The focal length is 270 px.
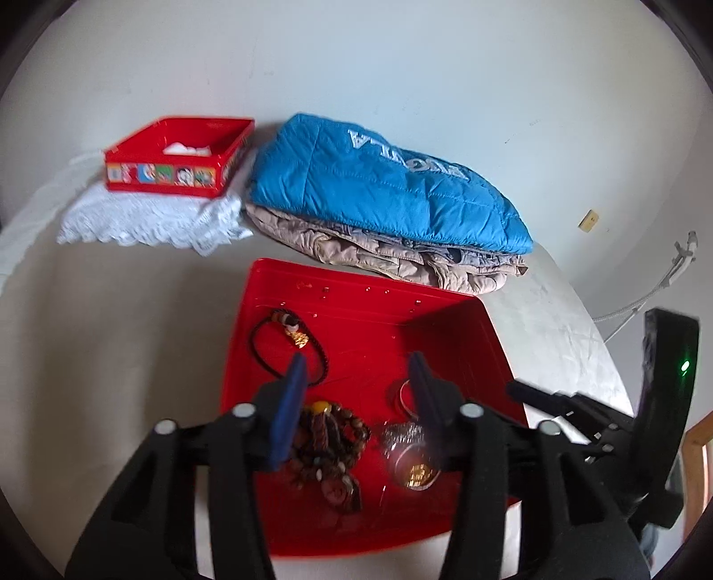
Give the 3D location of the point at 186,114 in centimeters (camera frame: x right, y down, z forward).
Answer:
(-37.0, -38.6, 41.0)

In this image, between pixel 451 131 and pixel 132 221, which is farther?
pixel 451 131

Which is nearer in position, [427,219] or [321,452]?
[321,452]

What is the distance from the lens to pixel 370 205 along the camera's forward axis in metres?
0.340

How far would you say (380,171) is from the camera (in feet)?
1.157

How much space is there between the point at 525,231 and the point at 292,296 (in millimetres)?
409

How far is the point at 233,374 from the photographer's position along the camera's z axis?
0.172m

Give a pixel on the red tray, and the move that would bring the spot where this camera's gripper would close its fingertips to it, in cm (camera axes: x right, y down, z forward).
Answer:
[356,312], offset (-0.1, -1.4, 16.5)

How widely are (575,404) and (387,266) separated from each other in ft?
0.916

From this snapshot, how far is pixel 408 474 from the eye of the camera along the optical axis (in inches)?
7.73

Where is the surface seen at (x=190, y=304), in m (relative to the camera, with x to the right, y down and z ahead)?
(-0.172, 0.012, 0.245)

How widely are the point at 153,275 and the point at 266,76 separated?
0.440 m

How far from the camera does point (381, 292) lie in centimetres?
27.7

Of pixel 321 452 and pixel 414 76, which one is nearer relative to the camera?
pixel 321 452

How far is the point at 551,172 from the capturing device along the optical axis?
1.964 ft

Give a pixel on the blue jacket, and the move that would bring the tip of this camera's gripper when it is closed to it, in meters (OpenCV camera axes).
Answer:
(378,179), offset (0.028, -0.189, 0.217)

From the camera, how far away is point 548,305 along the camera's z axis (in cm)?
48.8

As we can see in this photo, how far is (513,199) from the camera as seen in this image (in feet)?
2.177

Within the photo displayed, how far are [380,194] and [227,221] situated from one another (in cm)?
20.4
